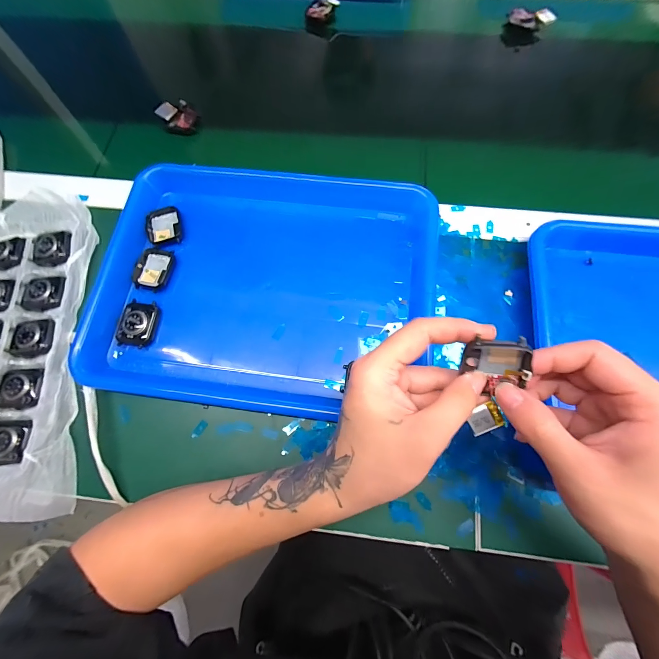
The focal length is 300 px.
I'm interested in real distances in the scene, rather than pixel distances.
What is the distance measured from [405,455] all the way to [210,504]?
0.138m

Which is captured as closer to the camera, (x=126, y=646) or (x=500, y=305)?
(x=126, y=646)

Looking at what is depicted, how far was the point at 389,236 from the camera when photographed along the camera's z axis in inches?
13.17

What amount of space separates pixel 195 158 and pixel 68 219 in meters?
1.655

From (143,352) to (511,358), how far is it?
12.66 inches

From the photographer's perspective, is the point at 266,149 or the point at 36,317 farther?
the point at 266,149

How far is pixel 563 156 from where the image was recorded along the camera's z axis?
1.278 metres

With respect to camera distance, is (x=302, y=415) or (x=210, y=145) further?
(x=210, y=145)

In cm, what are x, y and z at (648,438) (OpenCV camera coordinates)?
(15.8, 5.4, 14.9)

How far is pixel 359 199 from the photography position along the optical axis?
348mm

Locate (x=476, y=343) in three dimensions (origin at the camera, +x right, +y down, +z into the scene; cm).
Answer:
(8.6, 0.8, 17.6)

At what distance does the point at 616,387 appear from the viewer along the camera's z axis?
16.2cm

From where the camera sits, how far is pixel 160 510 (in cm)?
22.8

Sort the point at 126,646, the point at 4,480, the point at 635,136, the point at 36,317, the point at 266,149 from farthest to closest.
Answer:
1. the point at 266,149
2. the point at 635,136
3. the point at 36,317
4. the point at 4,480
5. the point at 126,646

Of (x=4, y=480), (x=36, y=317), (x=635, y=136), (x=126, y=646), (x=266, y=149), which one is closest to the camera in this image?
(x=126, y=646)

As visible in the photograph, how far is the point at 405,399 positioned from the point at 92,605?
0.794 ft

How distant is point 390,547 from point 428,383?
31.2cm

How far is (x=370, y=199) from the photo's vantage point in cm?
34.7

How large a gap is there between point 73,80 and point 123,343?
3.243 ft

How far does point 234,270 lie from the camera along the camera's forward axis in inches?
12.84

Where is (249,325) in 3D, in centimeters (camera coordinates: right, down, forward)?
(-8.2, -0.4, 31.1)

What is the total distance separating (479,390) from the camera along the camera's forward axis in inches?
7.36

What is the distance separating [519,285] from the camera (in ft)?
1.025
